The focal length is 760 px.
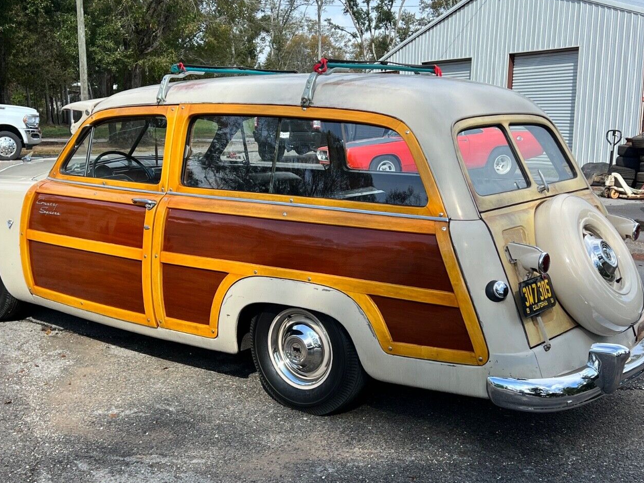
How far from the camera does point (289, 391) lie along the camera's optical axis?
166 inches

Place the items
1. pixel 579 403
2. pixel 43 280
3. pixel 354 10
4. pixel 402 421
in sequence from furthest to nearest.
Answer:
1. pixel 354 10
2. pixel 43 280
3. pixel 402 421
4. pixel 579 403

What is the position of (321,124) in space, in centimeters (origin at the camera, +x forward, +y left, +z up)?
(405, 0, 62)

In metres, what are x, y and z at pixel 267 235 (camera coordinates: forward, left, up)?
(4.06, 0.29, 0.03)

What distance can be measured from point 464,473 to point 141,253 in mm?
2242

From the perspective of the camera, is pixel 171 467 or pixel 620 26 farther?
pixel 620 26

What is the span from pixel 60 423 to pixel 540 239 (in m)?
2.74

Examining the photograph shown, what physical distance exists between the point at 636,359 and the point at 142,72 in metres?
35.0

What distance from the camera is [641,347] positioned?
158 inches

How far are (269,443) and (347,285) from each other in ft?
3.01

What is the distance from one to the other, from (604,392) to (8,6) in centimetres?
2930

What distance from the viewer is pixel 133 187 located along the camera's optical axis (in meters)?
4.73

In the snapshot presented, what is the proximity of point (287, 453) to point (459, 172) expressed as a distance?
163 cm

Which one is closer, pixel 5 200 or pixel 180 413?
pixel 180 413

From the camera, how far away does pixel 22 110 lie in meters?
20.7

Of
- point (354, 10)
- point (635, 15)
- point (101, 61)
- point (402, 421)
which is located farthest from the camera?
point (354, 10)

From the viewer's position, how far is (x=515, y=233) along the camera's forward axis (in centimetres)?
374

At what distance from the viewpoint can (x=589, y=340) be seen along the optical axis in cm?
383

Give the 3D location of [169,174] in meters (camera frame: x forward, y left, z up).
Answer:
(4.54, 0.91, 0.40)

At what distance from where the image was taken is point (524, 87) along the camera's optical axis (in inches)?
790

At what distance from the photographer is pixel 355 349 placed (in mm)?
3898

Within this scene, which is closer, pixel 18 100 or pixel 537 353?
pixel 537 353

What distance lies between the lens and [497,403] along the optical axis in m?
3.48
